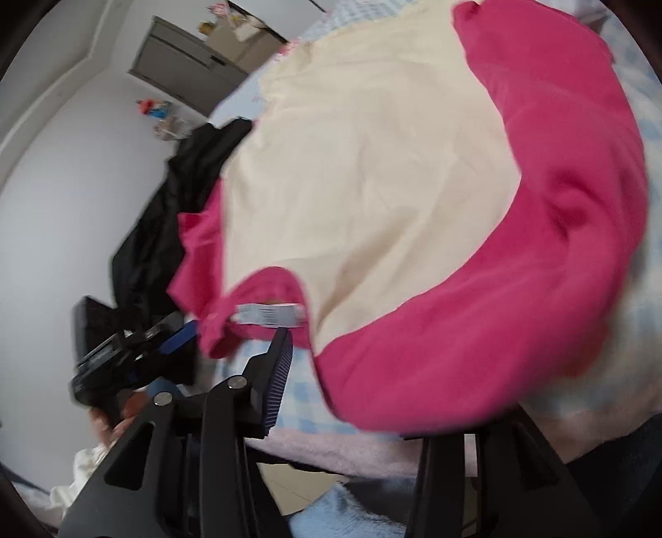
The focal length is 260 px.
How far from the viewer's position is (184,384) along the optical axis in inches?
7.23

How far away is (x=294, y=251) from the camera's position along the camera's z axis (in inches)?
8.24

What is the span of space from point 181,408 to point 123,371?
135mm

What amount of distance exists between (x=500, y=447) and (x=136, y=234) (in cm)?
85.5

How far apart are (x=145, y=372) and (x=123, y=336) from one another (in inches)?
1.43

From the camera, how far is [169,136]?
2.19 metres

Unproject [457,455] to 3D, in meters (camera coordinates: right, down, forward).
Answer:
(0.037, 0.053, 0.052)

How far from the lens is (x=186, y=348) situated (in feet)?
0.63

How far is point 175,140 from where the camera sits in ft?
7.51

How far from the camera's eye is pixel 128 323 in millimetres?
169

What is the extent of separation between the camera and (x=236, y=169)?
1.145ft

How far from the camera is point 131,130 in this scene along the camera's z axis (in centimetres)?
185.5

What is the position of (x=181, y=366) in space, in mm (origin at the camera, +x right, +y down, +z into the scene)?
(-129, 81, 184)

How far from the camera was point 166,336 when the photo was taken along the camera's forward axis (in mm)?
177

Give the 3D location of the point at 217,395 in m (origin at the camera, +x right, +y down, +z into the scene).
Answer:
(-0.041, 0.045, 0.079)
